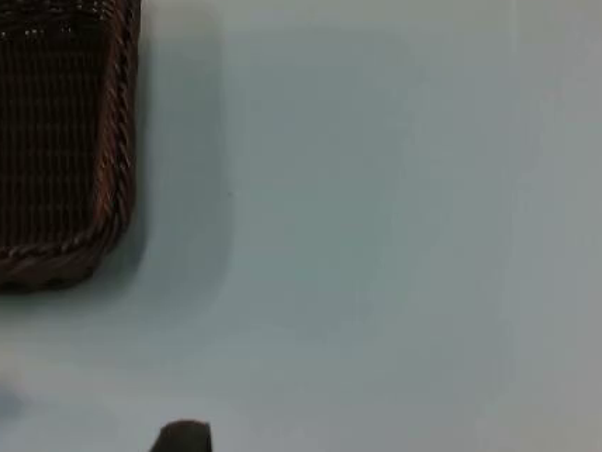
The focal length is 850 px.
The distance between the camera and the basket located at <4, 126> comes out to 56.0 cm.
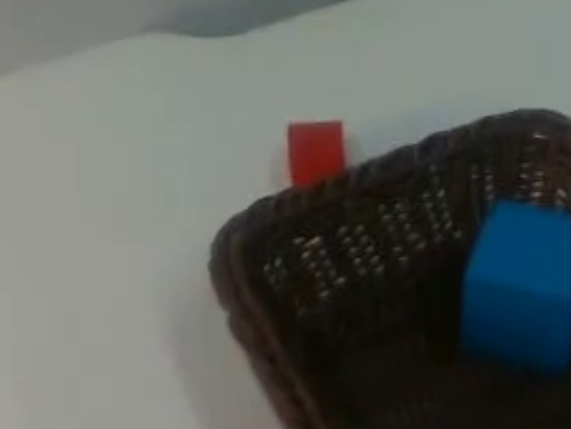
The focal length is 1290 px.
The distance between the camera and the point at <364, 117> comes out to 72.5 cm.
